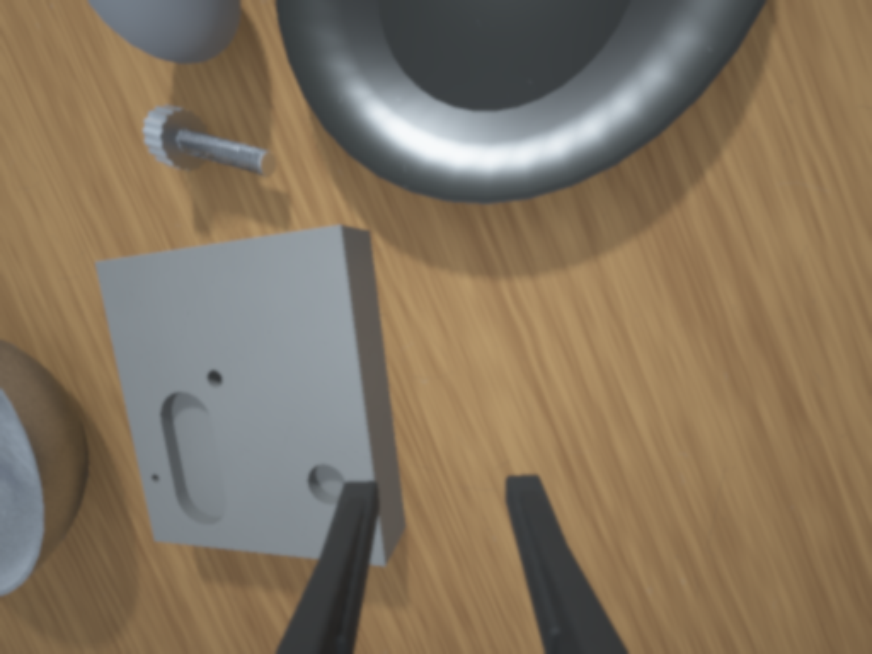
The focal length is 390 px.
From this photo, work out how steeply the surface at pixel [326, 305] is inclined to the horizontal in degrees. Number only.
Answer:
0
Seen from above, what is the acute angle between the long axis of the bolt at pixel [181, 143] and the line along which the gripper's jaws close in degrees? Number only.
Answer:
19
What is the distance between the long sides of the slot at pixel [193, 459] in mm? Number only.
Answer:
34
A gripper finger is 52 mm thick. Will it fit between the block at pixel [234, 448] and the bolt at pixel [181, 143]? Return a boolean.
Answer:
false
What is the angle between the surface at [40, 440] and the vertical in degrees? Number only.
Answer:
13
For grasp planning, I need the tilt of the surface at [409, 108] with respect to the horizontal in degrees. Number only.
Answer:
23
